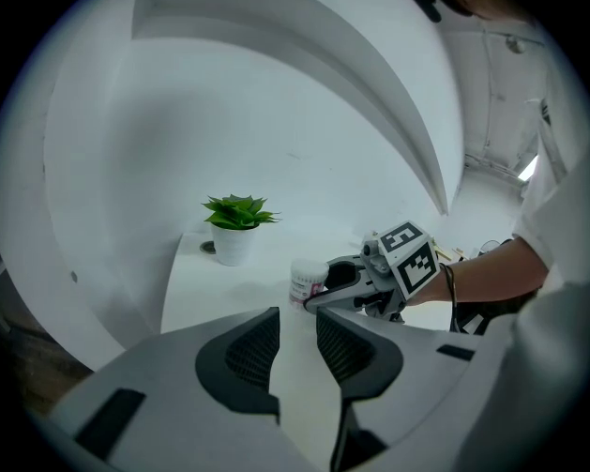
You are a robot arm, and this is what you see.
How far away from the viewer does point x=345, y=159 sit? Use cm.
54.1 cm.
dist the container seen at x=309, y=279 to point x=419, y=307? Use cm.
41.0 cm.
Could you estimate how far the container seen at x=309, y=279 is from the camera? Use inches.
7.2 in.
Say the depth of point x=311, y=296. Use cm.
18.7 cm.
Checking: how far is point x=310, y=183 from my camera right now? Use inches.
20.3 in.
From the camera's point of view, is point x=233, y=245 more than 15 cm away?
Yes.
